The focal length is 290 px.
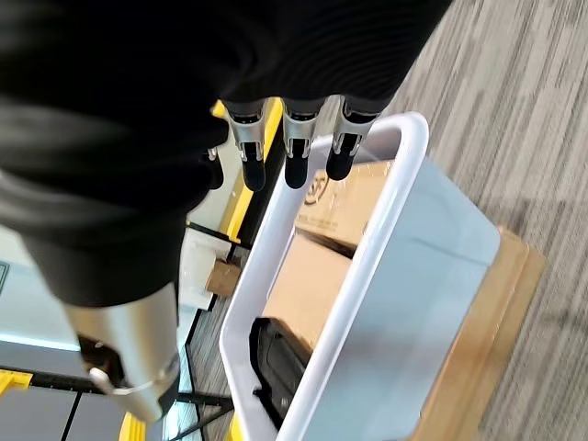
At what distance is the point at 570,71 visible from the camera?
544 mm

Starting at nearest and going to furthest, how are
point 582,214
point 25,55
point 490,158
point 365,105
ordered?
point 25,55
point 365,105
point 582,214
point 490,158

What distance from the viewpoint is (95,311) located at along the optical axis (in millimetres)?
63

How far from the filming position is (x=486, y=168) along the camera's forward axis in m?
0.64

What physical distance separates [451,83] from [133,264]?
0.95 meters

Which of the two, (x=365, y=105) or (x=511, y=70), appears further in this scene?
(x=511, y=70)

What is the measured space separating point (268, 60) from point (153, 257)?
0.05m

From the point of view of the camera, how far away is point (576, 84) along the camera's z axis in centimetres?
53.0

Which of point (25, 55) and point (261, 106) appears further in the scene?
point (261, 106)

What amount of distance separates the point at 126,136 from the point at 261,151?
0.395 ft

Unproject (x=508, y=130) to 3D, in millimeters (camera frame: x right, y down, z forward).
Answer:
(488, -222, 620)

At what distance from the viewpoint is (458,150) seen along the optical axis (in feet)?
2.31

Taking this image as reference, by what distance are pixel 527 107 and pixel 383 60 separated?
0.75 m

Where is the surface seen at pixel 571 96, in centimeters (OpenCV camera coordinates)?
(54.5, -26.0, 53.4)

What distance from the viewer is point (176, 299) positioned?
0.252ft

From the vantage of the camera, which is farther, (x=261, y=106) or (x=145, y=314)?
(x=261, y=106)

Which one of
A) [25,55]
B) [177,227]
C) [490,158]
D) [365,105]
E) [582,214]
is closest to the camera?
[25,55]

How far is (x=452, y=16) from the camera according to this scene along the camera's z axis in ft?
2.69

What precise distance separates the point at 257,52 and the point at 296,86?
0.069ft

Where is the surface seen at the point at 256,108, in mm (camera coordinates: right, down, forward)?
(-10, -52, 119)

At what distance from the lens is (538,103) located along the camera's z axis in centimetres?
58.1

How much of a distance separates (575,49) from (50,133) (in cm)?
85.7

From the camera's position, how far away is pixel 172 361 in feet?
0.28
